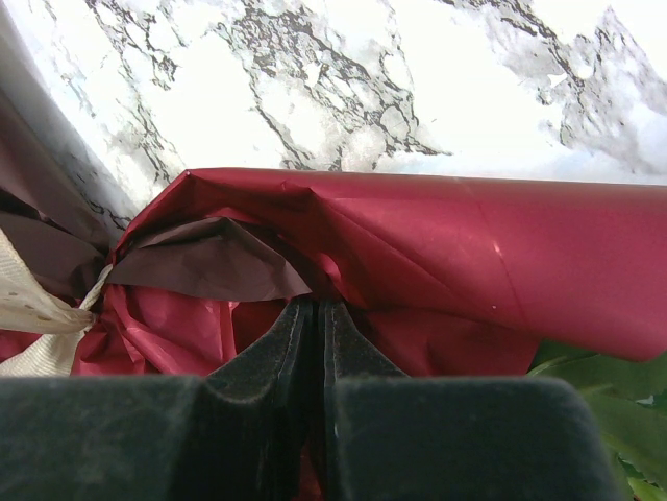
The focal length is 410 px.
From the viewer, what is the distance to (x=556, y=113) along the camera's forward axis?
143mm

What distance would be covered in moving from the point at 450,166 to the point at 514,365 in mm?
72

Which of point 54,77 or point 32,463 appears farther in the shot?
point 54,77

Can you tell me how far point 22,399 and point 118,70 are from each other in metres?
0.165

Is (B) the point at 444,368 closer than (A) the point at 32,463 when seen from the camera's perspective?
No

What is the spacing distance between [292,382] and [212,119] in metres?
0.113

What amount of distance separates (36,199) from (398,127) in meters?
0.130

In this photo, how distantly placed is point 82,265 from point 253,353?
3.41 inches

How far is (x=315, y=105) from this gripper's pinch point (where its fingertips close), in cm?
7.5

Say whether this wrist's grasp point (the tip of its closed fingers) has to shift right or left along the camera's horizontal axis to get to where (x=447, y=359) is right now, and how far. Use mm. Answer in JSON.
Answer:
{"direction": "right", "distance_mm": 42}

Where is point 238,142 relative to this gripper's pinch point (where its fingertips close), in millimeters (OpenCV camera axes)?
(-32, -62, 8)

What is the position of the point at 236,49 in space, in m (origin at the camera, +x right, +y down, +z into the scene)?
(-0.038, -0.077, 0.154)

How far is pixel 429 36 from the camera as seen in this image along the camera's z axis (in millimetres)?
145

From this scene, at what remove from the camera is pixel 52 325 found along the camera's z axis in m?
0.125

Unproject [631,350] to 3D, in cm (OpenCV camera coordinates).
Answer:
(6.7, 2.2, 9.2)

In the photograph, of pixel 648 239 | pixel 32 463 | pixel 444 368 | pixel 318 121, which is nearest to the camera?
pixel 32 463

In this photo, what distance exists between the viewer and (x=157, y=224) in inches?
5.58

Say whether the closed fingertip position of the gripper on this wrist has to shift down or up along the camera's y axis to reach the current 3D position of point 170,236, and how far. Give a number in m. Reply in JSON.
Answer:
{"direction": "up", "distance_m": 0.025}

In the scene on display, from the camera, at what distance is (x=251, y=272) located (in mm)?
137

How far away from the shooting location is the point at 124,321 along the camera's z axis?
13.4 cm

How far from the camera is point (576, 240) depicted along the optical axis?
0.093m

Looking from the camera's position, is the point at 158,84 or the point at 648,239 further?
the point at 158,84

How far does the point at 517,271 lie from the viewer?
0.095 m

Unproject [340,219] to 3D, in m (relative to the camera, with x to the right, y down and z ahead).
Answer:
(0.001, -0.009, 0.108)

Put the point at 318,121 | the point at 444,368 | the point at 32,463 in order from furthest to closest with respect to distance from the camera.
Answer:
the point at 318,121 > the point at 444,368 > the point at 32,463

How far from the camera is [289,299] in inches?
5.31

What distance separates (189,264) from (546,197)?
0.111 m
